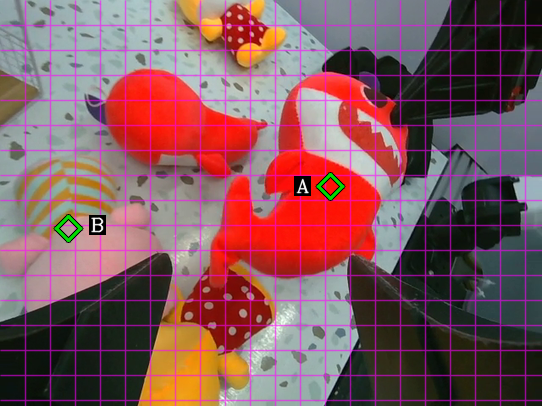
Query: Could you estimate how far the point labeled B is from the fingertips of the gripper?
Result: Distance from the claw tips to the point labeled B is estimated at 215 mm.
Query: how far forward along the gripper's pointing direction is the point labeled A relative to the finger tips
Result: To be level with the point labeled A, the gripper must still advance 81 mm.
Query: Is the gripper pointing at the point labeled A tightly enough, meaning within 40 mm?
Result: no
